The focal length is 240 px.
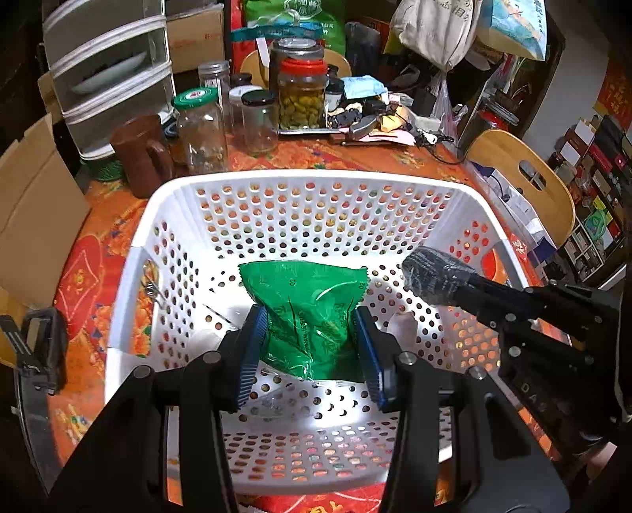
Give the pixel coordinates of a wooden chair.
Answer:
[521, 177]

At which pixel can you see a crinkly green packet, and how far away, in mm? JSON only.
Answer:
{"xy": [308, 311], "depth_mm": 108}

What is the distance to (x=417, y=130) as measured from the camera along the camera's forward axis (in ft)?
1.530

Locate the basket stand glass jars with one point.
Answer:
[201, 130]

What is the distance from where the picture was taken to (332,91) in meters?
0.431

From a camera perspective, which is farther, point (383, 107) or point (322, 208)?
point (383, 107)

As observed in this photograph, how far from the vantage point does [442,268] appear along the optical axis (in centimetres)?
15.7

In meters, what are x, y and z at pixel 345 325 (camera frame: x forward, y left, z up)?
(0.111, -0.017, -0.037)

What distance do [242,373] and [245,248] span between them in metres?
0.182

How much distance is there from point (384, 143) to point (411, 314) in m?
0.346

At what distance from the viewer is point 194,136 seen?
10.39 inches

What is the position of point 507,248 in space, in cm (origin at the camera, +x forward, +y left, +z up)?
(16.2, -17.5, 0.0)

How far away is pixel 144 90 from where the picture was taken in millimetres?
267

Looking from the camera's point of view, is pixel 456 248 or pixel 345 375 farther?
pixel 456 248

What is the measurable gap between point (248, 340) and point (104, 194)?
44.0 centimetres

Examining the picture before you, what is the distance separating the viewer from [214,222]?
20.9 cm

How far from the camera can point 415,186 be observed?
199mm

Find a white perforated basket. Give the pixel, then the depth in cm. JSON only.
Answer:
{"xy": [308, 175], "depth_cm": 18.6}

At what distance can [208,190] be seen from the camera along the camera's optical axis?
0.182 meters

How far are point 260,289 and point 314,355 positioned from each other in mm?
42

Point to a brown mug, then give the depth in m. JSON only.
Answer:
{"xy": [138, 154], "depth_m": 0.258}

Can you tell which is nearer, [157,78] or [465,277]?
[465,277]
